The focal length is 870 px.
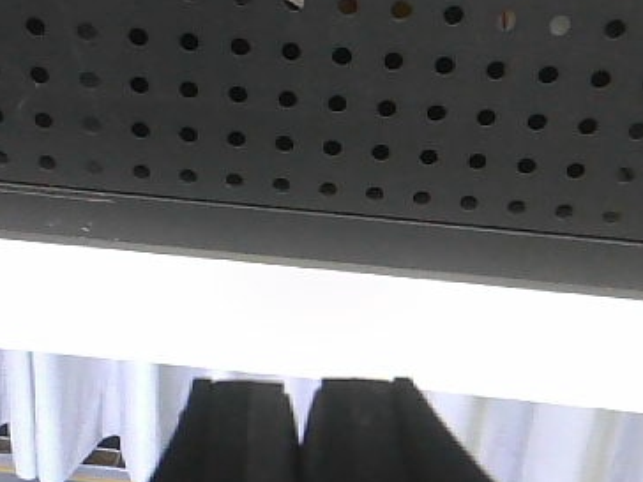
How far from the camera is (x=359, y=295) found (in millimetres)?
303

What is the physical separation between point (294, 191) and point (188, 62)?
0.185ft

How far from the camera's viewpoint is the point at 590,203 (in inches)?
11.59

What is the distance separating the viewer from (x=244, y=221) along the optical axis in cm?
30.3

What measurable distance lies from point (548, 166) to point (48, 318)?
17.5 centimetres

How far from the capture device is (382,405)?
0.355ft

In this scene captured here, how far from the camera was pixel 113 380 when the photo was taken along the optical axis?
1.265 meters

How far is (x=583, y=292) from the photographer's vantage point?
311mm

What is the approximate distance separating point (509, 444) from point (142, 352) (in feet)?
3.486

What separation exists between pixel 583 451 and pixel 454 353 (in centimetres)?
102.9

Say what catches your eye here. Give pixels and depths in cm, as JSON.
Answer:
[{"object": "pegboard", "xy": [304, 46], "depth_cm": 26.9}]

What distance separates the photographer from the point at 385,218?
30.1cm

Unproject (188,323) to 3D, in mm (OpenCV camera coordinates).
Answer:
(-45, 28, 296)

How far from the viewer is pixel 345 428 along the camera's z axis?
10.2 centimetres

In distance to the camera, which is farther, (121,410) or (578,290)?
(121,410)

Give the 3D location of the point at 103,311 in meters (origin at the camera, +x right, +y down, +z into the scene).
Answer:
(-0.074, 0.024, 0.297)

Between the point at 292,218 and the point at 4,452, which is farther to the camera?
the point at 4,452

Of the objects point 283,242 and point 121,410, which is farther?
point 121,410
